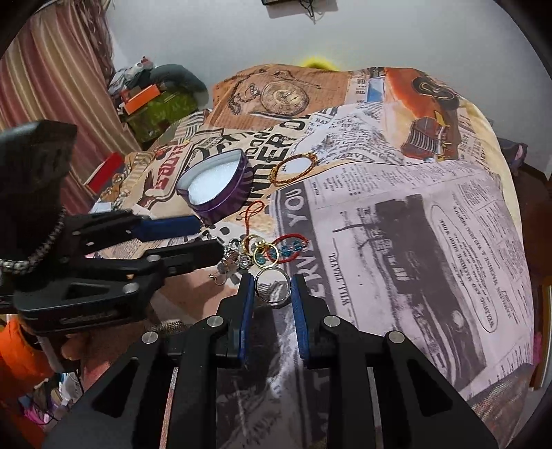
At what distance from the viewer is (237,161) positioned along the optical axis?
26.2 centimetres

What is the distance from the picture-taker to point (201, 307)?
136mm

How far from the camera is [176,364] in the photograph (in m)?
0.063

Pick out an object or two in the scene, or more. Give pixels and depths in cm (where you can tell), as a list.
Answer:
- bedspread (413, 224): 15.9 cm
- silver ring (273, 287)
- orange box (141, 95): 108.5 cm

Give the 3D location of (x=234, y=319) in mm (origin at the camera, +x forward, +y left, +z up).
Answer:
(81, 14, -37)

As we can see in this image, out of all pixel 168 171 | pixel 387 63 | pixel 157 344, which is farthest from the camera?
pixel 387 63

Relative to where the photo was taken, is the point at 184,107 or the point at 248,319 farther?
the point at 184,107

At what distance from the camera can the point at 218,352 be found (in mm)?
66

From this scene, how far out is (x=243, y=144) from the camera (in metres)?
0.316

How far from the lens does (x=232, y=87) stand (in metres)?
0.503

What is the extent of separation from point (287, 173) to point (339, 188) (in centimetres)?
9.3

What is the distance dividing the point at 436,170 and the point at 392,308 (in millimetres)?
181

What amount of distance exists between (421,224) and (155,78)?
1721mm

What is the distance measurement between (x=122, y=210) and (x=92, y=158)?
1.788 meters

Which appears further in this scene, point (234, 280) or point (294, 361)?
point (234, 280)

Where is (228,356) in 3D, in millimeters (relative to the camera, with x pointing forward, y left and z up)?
(65, 14, -45)

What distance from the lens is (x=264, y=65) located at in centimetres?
58.1

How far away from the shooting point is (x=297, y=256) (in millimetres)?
155
